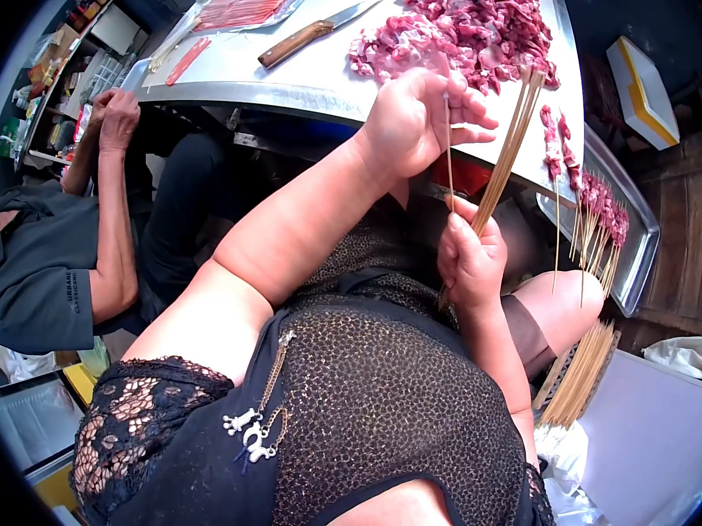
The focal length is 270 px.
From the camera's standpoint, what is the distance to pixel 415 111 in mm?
186

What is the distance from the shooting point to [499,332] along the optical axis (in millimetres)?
265

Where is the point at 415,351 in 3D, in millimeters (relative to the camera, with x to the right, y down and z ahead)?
(53, 75, 213)

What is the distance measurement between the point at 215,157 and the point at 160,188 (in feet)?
0.441

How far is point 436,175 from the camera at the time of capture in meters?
0.644

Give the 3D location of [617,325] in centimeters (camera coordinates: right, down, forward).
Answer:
(83.9, 21.2, 51.9)

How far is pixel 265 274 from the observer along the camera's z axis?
24.3 cm

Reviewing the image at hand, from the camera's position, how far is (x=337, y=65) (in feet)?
0.970

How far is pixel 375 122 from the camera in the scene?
19.7cm

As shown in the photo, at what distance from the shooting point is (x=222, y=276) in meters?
0.236

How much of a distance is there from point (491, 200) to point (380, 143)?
0.123 m

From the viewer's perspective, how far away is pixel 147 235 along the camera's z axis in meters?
0.433

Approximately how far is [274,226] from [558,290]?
0.405 m

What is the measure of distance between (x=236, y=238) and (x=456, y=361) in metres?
0.237

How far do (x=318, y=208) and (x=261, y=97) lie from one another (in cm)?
22.6

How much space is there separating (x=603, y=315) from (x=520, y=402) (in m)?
0.523

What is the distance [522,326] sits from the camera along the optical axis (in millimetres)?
336

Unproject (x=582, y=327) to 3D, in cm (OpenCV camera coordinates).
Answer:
(33.1, 9.9, 27.6)
